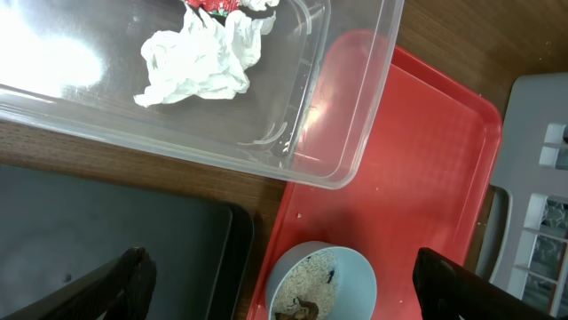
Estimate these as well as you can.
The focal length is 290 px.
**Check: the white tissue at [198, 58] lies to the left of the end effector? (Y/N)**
Y

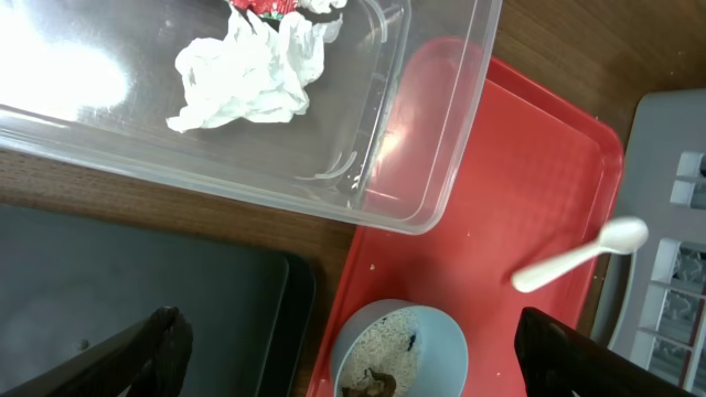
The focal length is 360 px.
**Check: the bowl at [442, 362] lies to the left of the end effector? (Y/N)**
N

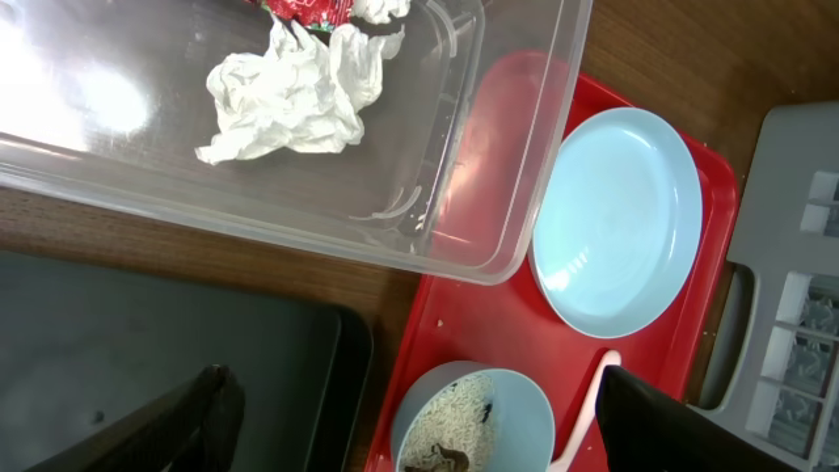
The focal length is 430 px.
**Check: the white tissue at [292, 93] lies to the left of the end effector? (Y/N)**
Y

